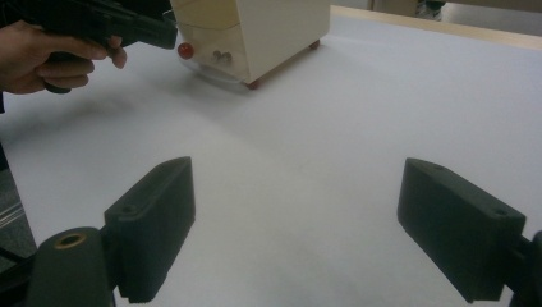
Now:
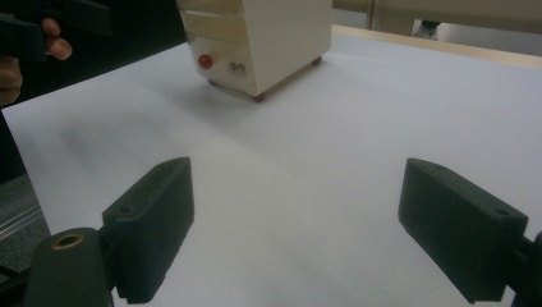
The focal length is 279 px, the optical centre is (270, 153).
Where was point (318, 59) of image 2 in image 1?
[316, 43]
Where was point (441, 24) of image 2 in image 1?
[446, 4]
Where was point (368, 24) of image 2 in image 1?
[370, 5]
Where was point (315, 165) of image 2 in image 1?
[311, 159]
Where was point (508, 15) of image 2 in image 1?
out of view
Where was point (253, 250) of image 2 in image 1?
[245, 251]
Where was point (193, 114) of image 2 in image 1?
[184, 104]
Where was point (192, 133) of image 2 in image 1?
[182, 125]
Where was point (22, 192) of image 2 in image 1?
hidden
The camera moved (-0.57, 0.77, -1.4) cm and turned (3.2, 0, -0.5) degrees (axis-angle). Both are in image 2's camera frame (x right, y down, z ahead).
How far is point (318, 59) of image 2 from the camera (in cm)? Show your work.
Match in image 1: (316, 43)
Lens distortion: small
With the camera's turn undone = (316, 43) rotated by (-3.2, 0, 0.5) degrees = (316, 61)
Shift in x = 316 − 318 = -2 px, too small to triangulate
Depth ≈ 40.6 cm
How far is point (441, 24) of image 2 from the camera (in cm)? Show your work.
Match in image 1: (446, 4)
Lens distortion: small
With the camera's turn undone = (446, 4) rotated by (-3.2, 0, 0.5) degrees = (442, 25)
Shift in x = 442 − 441 = 1 px, too small to triangulate
Depth ≈ 130.2 cm
